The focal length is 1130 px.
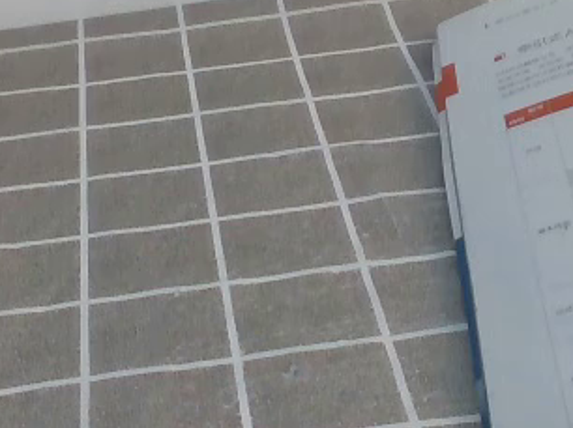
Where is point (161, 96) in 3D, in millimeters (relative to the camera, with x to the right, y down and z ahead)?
(-59, -55, 536)

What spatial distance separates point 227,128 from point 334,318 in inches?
5.59

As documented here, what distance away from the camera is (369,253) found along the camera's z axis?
0.426 m

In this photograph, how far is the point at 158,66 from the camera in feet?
1.842

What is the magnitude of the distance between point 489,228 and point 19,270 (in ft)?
0.585

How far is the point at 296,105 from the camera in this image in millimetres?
522

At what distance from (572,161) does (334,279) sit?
0.319ft

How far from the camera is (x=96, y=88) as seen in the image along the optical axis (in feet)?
1.791

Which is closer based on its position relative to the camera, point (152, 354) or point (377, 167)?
point (152, 354)

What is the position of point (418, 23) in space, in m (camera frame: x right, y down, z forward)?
(0.066, -0.095, 0.581)

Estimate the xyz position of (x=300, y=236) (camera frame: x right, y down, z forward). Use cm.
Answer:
(0.5, 0.9, 43.7)

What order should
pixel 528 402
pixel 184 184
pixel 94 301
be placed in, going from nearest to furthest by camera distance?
pixel 528 402 < pixel 94 301 < pixel 184 184

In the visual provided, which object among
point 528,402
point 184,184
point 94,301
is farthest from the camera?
point 184,184

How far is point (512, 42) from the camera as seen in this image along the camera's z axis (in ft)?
1.663

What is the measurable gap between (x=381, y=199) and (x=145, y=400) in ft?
0.459

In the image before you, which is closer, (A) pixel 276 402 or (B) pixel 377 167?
(A) pixel 276 402

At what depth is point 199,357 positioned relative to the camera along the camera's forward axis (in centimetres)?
38.3

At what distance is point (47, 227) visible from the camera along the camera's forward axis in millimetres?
454

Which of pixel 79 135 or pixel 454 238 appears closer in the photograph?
pixel 454 238

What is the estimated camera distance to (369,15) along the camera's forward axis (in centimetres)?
59.1

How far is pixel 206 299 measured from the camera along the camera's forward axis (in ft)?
1.340

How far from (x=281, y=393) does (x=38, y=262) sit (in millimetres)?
123

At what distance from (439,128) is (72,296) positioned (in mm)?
181
